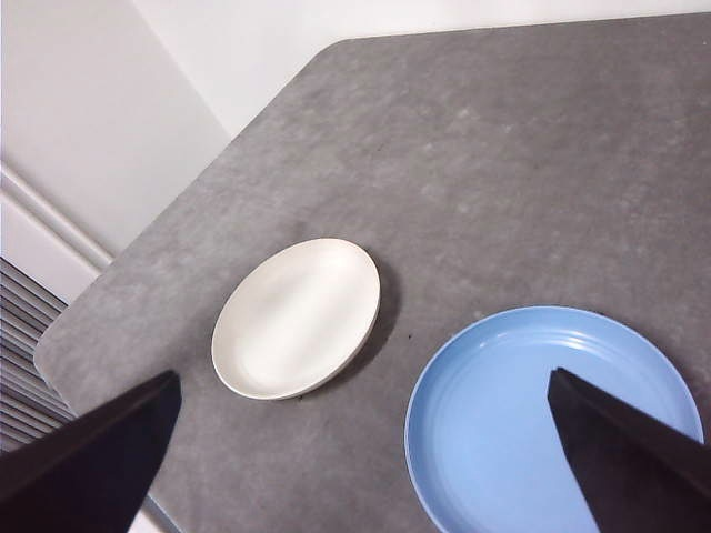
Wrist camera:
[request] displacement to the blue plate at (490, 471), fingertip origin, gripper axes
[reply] 91 millimeters right, 200 millimeters down, 182 millimeters forward.
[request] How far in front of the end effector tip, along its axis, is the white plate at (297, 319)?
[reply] 384 millimeters.
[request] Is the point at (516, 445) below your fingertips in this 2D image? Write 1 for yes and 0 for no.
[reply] 1.
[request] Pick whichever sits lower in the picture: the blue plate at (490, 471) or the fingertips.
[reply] The blue plate at (490, 471).
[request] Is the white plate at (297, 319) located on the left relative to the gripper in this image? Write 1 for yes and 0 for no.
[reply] 1
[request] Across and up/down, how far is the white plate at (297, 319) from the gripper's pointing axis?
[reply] 74 millimeters left, 181 millimeters down.
